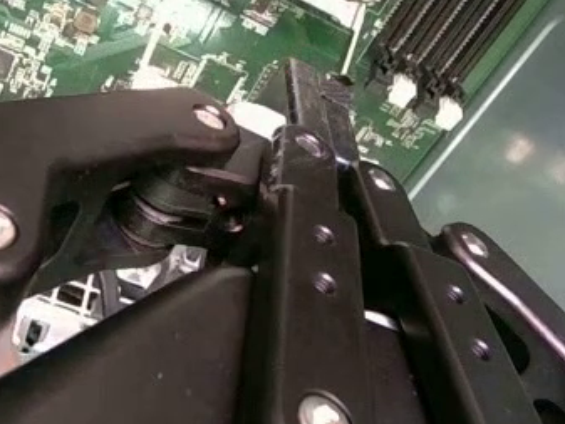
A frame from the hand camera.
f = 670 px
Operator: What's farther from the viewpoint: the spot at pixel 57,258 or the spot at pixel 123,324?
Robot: spot at pixel 57,258
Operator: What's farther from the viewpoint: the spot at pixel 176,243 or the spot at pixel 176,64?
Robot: spot at pixel 176,64
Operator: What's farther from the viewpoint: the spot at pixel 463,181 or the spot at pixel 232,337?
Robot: spot at pixel 463,181
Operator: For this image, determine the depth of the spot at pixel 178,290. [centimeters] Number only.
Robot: 8.3
